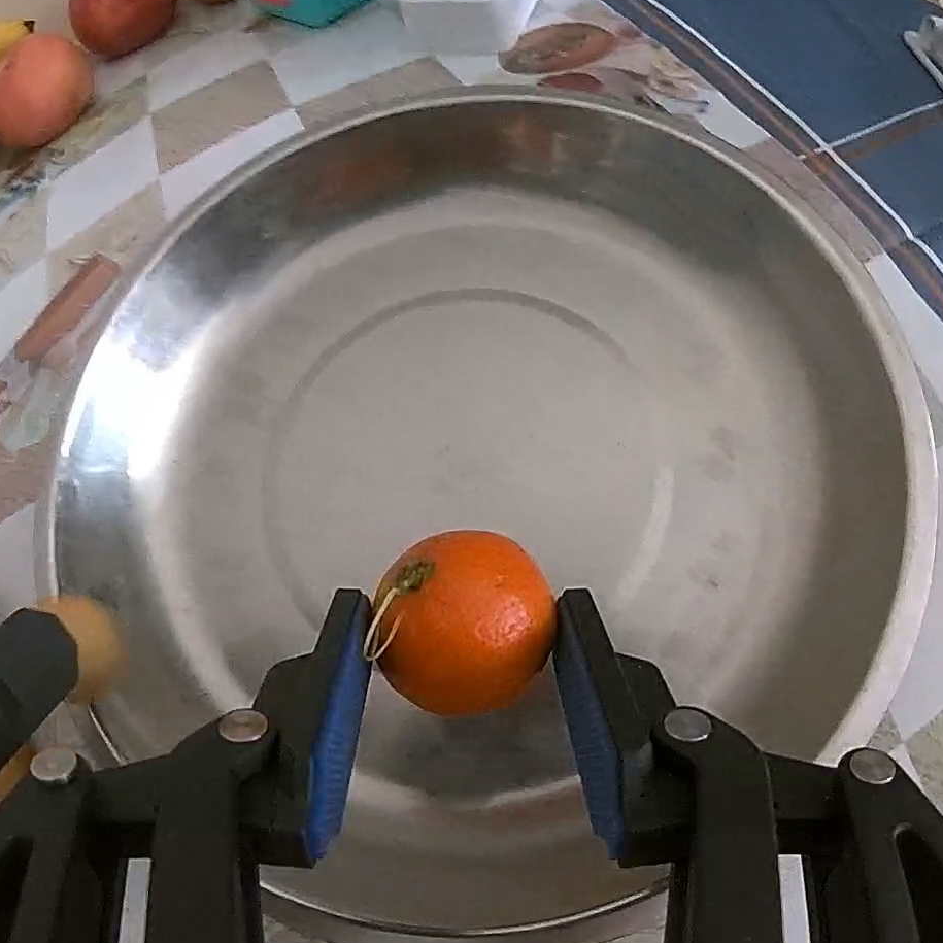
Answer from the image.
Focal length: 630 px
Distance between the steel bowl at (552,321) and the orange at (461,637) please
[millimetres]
approx 107 mm

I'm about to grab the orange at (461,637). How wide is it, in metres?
The orange at (461,637): about 0.033 m.

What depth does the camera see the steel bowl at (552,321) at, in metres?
I'd say 0.181 m.

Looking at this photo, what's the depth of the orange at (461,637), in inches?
Estimated at 4.1 in.

